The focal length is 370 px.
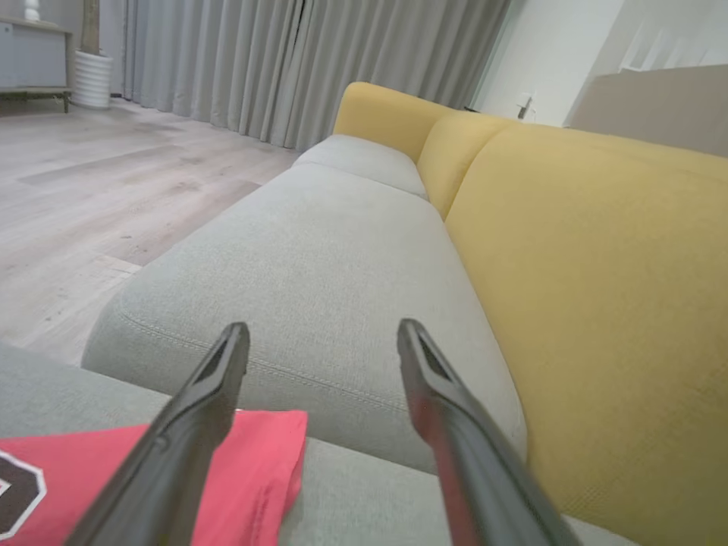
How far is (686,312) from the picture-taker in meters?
0.384

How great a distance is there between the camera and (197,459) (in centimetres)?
6.8

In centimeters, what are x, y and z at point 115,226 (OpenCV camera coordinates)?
(-86.7, -16.7, 122.8)

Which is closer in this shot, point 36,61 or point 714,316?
point 714,316

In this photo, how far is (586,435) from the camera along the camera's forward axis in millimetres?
434

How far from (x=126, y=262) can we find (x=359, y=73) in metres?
2.710

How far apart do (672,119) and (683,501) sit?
3.106 ft

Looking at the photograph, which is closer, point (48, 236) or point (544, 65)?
point (48, 236)

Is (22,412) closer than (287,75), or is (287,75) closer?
(22,412)

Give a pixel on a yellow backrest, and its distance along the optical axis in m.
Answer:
(629, 303), 0.449 m

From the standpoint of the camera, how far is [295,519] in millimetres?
225

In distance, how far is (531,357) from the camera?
569 mm

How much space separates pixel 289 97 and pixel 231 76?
524 mm

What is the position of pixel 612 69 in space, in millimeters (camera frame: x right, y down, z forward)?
(842, -693, 1407)

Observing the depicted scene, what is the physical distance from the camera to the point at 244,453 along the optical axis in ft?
0.839

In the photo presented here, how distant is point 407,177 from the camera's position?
1695 millimetres

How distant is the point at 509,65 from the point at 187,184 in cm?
202.1

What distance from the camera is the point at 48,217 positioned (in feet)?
3.757
